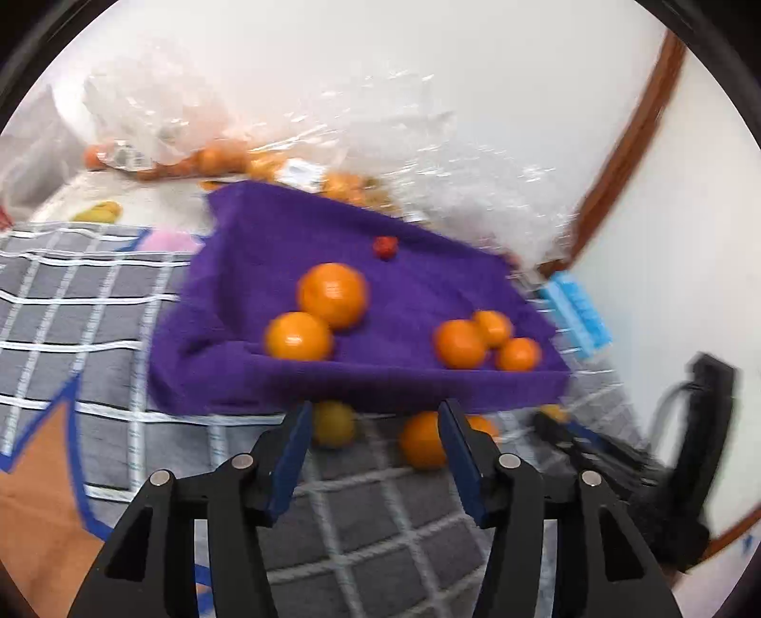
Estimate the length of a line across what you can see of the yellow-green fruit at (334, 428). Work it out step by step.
True size ≈ 2.4 cm
Opposite edges: (334, 401), (334, 449)
Apparent size = 449 - 401 = 48 px
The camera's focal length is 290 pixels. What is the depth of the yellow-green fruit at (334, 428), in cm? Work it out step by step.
Depth = focal length * true size / apparent size = 290 * 2.4 / 48 = 14.5 cm
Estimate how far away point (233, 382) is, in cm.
10.5
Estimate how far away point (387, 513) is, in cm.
12.6
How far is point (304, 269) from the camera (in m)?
0.226
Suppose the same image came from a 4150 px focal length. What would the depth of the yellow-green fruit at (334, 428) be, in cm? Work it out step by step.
Depth = focal length * true size / apparent size = 4150 * 2.4 / 48 = 207.5 cm
